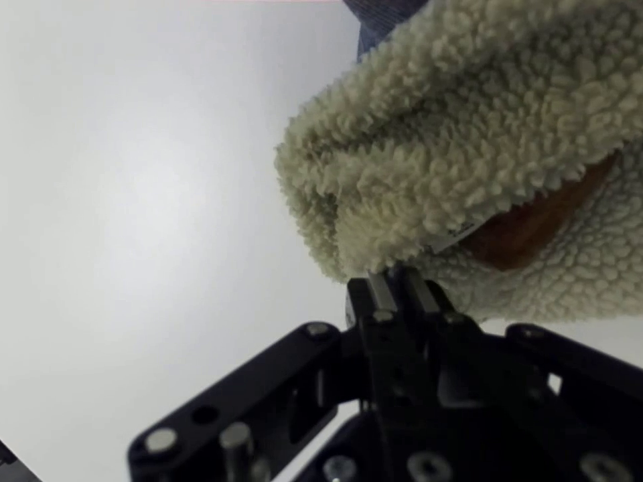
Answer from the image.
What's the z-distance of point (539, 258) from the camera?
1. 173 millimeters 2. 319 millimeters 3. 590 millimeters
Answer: 1. 173 millimeters
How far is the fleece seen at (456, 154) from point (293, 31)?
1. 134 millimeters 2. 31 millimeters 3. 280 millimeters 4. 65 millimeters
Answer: 1. 134 millimeters
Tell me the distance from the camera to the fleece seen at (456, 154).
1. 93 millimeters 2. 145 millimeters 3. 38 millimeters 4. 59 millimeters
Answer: 2. 145 millimeters
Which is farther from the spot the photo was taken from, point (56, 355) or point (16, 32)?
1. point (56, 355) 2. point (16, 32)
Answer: 1. point (56, 355)
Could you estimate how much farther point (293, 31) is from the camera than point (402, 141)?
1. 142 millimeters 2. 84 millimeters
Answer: 2. 84 millimeters
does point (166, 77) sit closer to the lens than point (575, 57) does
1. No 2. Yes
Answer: 1. No
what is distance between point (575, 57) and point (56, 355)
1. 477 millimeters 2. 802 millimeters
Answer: 1. 477 millimeters
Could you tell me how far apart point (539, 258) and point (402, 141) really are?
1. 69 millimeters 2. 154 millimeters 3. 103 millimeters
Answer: 1. 69 millimeters
